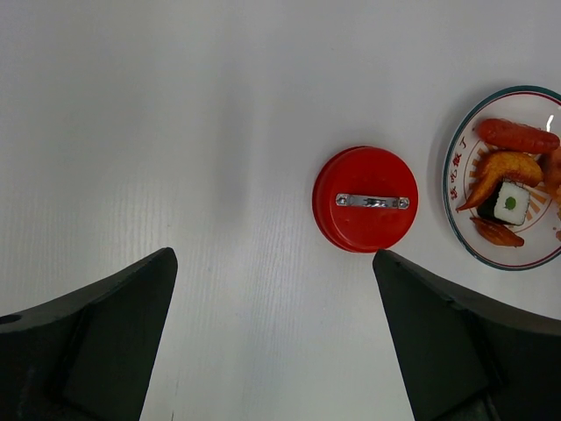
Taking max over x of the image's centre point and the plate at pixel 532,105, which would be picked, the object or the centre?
the object
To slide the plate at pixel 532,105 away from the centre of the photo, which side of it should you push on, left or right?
left
